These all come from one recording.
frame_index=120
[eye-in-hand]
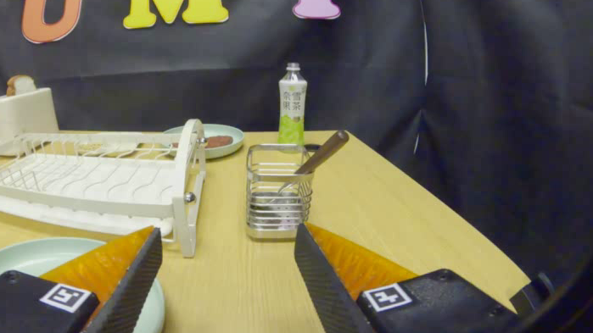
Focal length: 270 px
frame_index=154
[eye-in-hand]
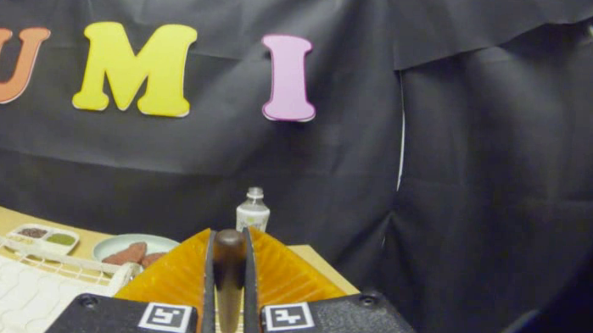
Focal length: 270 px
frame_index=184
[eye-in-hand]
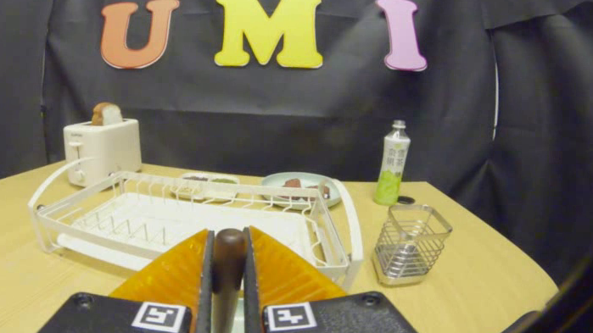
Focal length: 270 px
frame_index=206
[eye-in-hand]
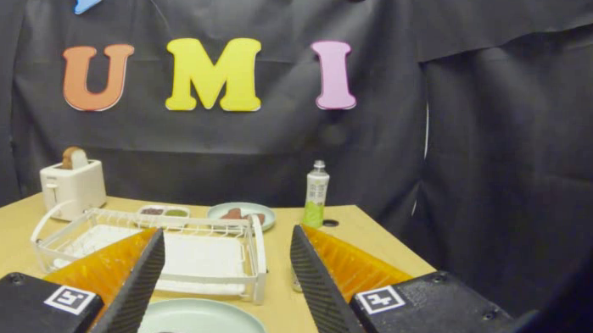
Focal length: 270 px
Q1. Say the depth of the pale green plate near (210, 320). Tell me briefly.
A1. That's 334 mm.

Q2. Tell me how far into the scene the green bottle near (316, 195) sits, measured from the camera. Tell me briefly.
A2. 747 mm, roughly.

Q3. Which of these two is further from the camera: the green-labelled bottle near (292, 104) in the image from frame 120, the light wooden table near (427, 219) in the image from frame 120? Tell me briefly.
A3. Farther: the green-labelled bottle

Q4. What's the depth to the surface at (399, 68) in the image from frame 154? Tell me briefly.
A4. About 901 mm.

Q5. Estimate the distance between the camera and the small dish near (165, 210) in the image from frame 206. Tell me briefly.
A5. Close to 761 mm.

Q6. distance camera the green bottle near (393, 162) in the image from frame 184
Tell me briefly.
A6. It's 593 mm away.

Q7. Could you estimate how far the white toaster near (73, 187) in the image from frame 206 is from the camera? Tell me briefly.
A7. The depth is 523 mm.

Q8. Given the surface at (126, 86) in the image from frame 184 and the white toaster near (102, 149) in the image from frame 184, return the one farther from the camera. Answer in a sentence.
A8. The surface at (126, 86) in the image from frame 184 is the more distant one.

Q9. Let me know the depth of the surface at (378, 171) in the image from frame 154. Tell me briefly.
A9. About 894 mm.

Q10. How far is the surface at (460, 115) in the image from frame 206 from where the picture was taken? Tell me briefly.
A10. Roughly 902 mm.

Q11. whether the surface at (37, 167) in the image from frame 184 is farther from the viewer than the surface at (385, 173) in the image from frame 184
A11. Yes.

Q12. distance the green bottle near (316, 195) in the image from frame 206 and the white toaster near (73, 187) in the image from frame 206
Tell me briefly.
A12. About 645 mm apart.

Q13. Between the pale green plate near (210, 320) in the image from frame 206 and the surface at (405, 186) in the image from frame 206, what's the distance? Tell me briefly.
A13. About 1002 mm.

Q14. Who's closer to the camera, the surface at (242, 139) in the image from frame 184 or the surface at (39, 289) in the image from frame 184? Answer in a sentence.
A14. The surface at (39, 289) in the image from frame 184 is nearer.

